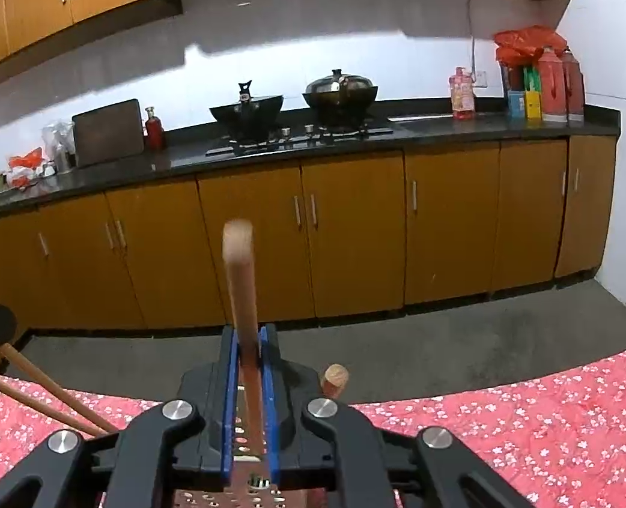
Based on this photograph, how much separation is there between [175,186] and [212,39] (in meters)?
0.849

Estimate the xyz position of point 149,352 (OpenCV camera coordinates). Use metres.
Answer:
(-0.700, 0.441, 1.471)

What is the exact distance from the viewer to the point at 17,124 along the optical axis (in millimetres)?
1602

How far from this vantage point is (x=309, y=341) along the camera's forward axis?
58.87 inches

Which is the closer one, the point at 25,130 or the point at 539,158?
the point at 539,158

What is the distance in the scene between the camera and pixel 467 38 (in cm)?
158.5

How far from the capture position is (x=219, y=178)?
1.271 meters

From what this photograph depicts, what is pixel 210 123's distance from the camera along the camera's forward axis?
1.708m

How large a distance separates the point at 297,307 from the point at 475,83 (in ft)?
4.799

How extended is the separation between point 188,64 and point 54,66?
32.74 inches

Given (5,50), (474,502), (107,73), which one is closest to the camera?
(474,502)

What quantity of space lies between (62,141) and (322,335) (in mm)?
1661

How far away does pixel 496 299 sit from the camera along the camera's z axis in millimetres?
1588

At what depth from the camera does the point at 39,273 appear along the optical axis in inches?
54.74

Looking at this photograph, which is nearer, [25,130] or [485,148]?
[485,148]

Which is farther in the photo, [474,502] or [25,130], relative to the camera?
[25,130]

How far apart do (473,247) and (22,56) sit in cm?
232.0

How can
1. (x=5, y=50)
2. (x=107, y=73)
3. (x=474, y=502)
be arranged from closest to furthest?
(x=474, y=502), (x=5, y=50), (x=107, y=73)

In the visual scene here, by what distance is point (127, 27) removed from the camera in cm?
144.3

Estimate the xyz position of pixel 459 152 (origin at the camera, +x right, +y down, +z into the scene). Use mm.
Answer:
(558, -369, 1277)

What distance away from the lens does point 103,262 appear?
138.0 centimetres

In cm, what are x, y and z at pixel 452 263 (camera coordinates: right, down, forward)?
(58.4, 4.3, 146.9)

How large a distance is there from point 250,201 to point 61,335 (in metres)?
1.287
